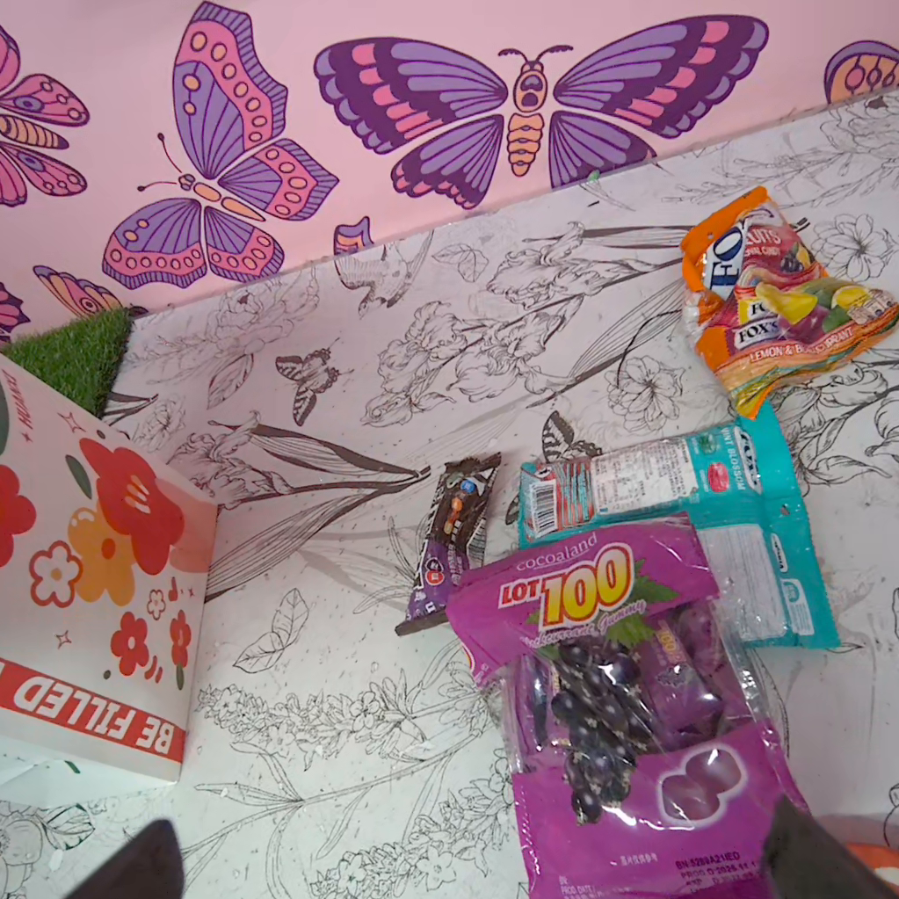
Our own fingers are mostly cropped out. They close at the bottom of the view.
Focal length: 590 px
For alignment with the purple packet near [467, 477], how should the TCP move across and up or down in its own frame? left by 0.007 m / down by 0.066 m
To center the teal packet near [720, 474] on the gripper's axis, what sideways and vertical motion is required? right by 0.139 m / down by 0.044 m
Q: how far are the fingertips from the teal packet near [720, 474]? 0.293 m
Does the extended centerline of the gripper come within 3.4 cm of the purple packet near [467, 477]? no
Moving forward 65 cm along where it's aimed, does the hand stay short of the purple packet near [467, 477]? no
